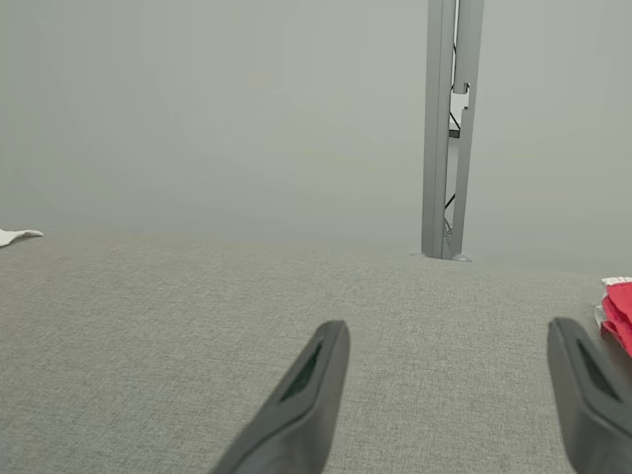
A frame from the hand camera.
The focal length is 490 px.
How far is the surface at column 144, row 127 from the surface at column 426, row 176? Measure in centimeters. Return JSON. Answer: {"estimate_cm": 44.4}
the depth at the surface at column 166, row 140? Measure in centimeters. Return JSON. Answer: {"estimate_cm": 85.9}
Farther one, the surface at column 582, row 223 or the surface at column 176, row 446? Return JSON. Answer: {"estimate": "surface at column 582, row 223"}
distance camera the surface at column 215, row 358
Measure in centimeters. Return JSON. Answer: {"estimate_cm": 32.7}
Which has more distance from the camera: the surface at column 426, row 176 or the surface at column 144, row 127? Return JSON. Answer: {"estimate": "surface at column 144, row 127"}
